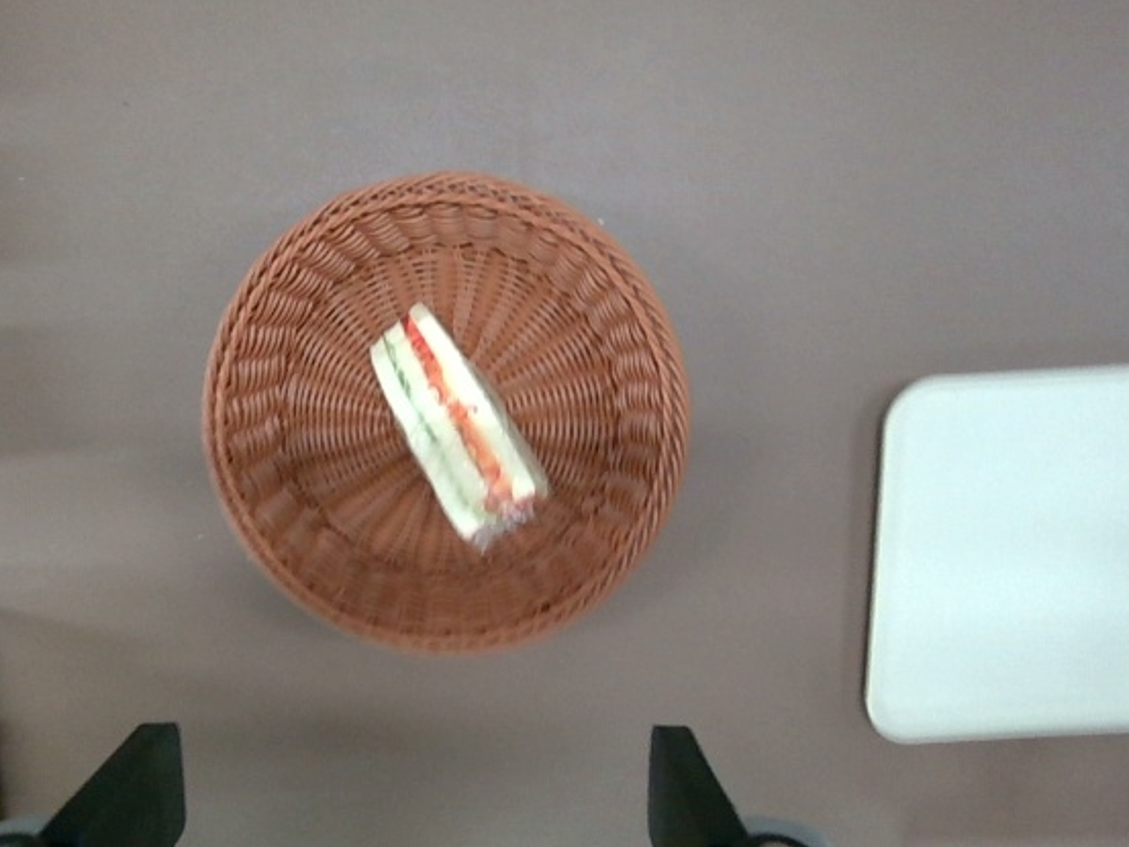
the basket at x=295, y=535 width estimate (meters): 0.291
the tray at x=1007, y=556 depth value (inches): 21.9
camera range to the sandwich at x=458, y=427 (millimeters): 439
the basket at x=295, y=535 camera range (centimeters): 52.3
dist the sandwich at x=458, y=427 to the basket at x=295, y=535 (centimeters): 15.4
